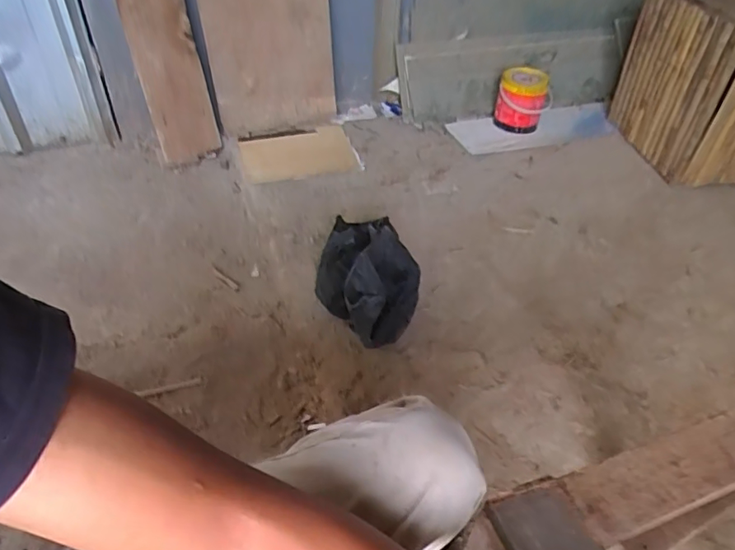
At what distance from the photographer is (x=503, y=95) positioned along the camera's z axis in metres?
1.726

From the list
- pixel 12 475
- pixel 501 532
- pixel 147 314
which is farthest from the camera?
pixel 147 314

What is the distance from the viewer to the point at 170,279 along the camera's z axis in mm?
1241

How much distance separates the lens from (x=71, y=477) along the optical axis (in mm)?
242

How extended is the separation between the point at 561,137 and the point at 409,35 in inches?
24.85

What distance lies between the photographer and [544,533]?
1.305ft

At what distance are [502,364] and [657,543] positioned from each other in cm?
39.2

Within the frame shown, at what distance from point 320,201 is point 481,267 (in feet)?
1.616

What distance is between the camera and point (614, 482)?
0.455 meters

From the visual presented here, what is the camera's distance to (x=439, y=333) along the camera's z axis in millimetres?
1099

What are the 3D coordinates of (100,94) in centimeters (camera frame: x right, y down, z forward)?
(-81.2, -54.9, 158.9)

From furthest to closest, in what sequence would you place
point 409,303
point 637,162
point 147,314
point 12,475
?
point 637,162 > point 147,314 > point 409,303 > point 12,475

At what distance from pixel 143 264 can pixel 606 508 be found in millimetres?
1162

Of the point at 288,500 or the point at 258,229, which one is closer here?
the point at 288,500

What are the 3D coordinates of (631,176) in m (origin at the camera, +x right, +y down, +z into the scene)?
(0.778, -0.290, 1.543)

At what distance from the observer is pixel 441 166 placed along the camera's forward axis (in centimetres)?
158.6

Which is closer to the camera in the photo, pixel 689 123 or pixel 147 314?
pixel 147 314

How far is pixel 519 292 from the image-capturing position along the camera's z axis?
1190mm

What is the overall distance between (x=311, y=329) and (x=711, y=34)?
1.300 meters

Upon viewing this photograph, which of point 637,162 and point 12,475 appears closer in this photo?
point 12,475

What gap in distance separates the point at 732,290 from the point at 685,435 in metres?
0.874

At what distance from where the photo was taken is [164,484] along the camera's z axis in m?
0.268

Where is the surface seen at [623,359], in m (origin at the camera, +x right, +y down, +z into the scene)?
(0.507, 0.167, 1.038)
